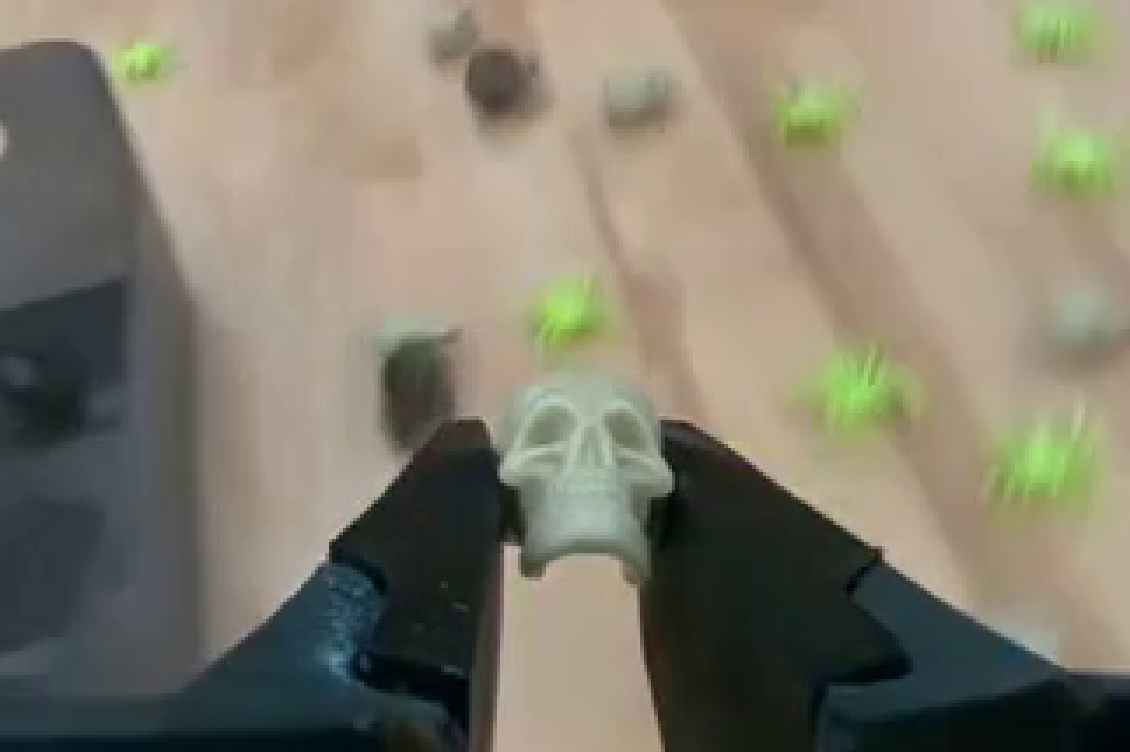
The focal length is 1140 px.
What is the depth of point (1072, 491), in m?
0.248
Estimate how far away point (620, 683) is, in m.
0.240
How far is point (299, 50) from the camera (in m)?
0.424
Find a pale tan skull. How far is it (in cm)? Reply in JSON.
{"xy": [578, 473], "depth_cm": 9.5}
